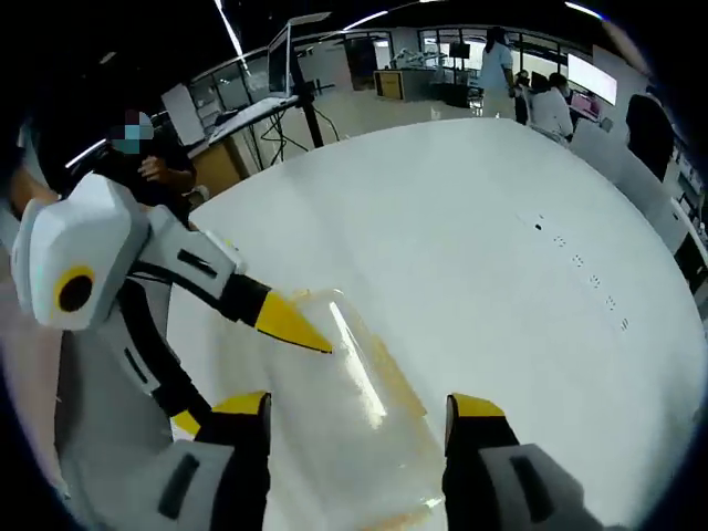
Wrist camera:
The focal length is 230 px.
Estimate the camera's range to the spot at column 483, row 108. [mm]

2841

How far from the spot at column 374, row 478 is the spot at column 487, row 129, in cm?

85.2

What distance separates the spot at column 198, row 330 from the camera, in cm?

26.4

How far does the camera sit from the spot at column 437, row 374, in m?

0.193

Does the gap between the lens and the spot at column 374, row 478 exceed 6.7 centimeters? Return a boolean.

true

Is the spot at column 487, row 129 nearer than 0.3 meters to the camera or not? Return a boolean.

false

